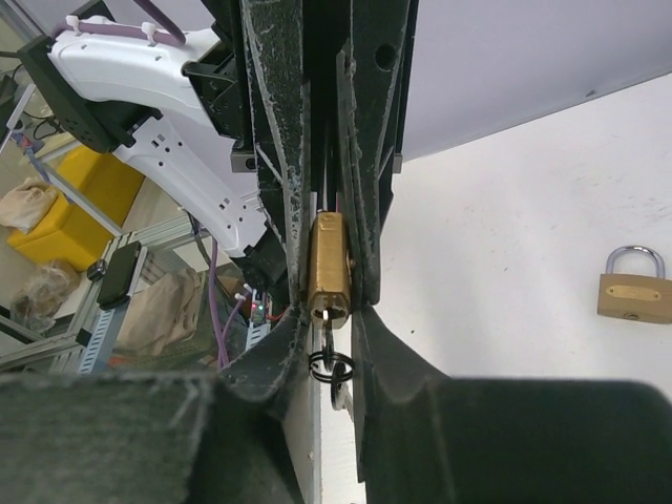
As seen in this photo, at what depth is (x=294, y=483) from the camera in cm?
8.1

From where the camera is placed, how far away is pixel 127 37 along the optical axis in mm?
340

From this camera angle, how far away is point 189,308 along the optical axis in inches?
40.83

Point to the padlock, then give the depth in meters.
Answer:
(328, 263), 0.113 meters

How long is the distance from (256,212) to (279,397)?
1.637 feet

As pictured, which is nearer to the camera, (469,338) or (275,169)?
(275,169)

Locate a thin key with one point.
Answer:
(328, 340)

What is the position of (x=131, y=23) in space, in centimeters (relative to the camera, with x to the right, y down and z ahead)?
(-32.3, -36.3, 63.4)

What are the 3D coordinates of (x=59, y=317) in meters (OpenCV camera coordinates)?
(-1.618, 0.365, 2.351)

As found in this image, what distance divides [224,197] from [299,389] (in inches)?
17.90

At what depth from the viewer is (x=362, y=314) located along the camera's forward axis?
12.1cm

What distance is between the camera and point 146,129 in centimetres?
44.5

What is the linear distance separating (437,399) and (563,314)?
0.511 metres

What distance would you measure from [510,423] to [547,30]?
0.824m

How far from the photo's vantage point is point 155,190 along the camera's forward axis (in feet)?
9.305

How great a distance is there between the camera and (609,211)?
53.8cm

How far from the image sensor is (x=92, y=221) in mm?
2442

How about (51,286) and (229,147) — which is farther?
(51,286)

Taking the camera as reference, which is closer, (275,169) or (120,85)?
(275,169)
